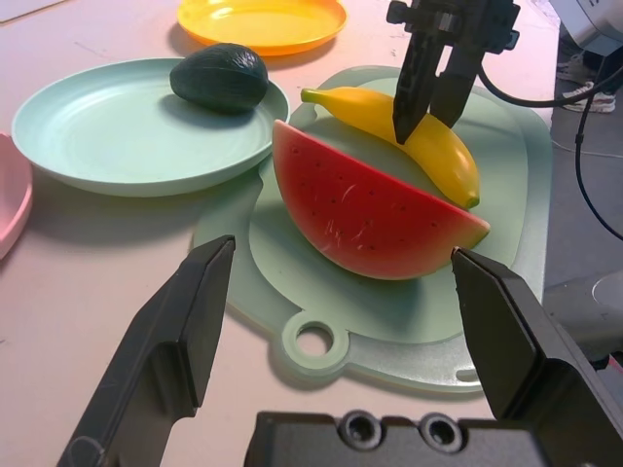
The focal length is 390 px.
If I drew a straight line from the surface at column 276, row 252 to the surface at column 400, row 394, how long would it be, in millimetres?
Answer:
97
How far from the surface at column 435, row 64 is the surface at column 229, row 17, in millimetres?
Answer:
332
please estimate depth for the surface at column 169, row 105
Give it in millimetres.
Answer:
323
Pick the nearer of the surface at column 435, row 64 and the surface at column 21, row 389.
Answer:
surface at column 21, row 389
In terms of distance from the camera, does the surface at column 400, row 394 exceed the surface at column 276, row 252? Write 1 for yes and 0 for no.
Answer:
0
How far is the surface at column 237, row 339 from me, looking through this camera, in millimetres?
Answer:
186
